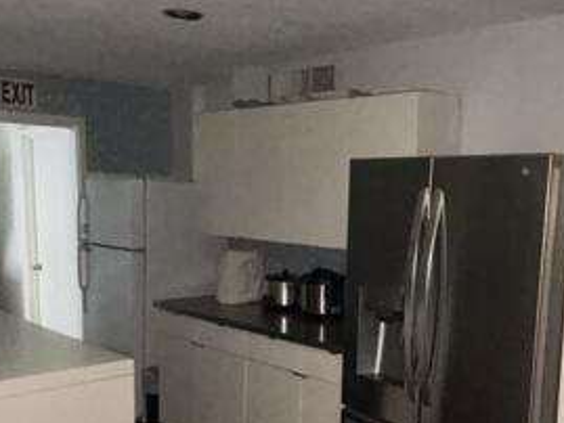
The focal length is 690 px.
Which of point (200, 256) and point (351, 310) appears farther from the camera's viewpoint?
point (200, 256)

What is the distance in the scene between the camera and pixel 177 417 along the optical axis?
4076 mm

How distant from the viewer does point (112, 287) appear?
4.72 metres

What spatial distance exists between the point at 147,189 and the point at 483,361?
9.02 ft

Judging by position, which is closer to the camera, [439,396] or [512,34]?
[439,396]

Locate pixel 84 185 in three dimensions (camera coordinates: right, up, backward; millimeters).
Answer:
(-1347, 154, -5003)

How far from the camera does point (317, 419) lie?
3120mm

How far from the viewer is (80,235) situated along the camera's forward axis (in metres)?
4.96

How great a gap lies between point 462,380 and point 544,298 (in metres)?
0.43

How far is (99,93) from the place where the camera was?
5.31 metres

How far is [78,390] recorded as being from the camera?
2467 millimetres

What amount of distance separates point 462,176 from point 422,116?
788 mm

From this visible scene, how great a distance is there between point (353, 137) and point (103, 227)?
2.09 meters

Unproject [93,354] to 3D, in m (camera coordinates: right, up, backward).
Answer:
(-0.71, -0.55, -2.65)

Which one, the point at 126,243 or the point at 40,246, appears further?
the point at 40,246

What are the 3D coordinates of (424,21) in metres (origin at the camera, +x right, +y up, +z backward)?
(0.64, 0.82, -3.18)

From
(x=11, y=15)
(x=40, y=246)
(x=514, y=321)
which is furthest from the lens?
(x=40, y=246)

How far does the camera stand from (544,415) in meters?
2.24

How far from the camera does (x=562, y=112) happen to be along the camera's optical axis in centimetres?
295

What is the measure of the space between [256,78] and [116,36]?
107cm

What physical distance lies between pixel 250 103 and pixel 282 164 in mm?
480

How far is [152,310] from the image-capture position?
4429 mm

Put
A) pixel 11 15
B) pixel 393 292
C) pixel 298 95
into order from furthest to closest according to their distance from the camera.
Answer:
pixel 298 95, pixel 11 15, pixel 393 292
